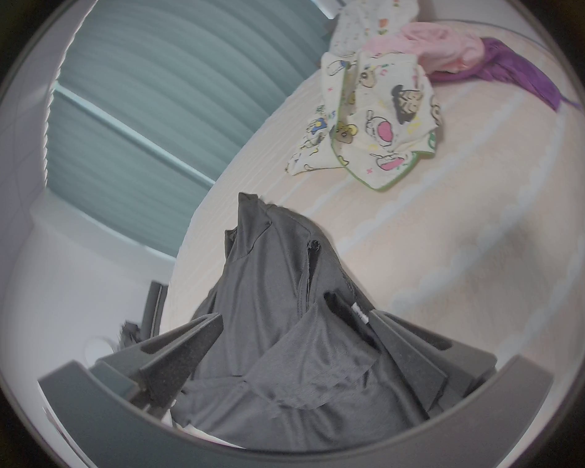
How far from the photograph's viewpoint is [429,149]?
0.12m

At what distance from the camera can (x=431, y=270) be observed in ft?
0.33

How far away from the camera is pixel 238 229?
0.32 m

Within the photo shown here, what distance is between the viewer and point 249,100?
1054mm

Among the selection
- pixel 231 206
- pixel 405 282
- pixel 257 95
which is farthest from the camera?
pixel 257 95

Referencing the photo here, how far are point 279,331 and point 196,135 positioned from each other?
1628mm

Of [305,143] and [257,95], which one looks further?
[257,95]

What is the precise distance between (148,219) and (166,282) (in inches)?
38.98

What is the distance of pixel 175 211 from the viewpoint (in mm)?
1668

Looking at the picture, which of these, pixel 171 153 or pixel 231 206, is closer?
pixel 231 206

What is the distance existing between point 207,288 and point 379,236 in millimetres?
423

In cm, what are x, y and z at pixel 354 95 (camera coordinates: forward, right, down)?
(16.6, 8.4, -18.7)

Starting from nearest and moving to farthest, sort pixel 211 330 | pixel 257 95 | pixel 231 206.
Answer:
pixel 211 330 < pixel 231 206 < pixel 257 95

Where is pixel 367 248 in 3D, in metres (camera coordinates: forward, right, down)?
(0.146, 0.073, 0.014)

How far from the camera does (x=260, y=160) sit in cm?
53.3

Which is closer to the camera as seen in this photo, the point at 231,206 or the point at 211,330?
the point at 211,330

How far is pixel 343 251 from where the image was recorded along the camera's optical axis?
16.4 cm

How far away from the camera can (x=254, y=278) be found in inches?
9.30

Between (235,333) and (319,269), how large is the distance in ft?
0.59

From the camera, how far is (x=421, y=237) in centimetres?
11.4

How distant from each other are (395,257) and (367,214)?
5.6cm

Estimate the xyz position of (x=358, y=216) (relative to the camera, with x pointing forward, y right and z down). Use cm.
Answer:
(16.7, 7.2, -1.9)

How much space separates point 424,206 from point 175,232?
8.150ft
